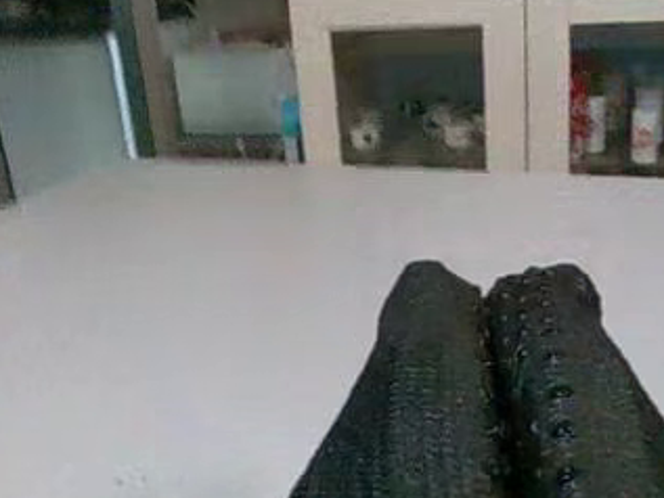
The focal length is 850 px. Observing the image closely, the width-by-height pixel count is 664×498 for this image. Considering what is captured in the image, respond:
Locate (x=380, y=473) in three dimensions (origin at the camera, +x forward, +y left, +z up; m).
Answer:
(0.063, -0.004, -0.017)

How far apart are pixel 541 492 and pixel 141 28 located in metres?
1.476

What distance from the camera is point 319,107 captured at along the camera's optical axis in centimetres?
121.8

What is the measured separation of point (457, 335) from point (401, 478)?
22mm

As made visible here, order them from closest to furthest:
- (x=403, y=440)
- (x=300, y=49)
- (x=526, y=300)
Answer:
(x=403, y=440) < (x=526, y=300) < (x=300, y=49)

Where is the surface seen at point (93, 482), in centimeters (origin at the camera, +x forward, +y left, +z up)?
(41.0, 10.9, -10.8)

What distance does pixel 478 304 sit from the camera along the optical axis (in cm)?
9.2

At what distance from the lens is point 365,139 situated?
128.5cm

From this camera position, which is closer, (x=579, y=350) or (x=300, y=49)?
(x=579, y=350)

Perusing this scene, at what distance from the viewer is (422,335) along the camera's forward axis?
80 mm

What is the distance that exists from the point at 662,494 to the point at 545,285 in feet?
0.103

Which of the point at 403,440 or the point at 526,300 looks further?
the point at 526,300

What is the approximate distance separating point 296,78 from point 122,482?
2.887 feet

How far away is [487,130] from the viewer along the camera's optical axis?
1.150 m

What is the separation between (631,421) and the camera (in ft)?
0.217

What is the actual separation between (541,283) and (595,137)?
114.8 cm

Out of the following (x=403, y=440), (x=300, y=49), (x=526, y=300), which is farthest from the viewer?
(x=300, y=49)

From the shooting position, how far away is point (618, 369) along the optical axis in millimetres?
74

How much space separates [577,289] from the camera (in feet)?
0.289

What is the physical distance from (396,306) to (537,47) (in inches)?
41.99

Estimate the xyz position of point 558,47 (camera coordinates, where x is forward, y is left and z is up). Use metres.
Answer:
(1.079, -0.296, 0.265)

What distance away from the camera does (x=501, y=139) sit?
1148 mm
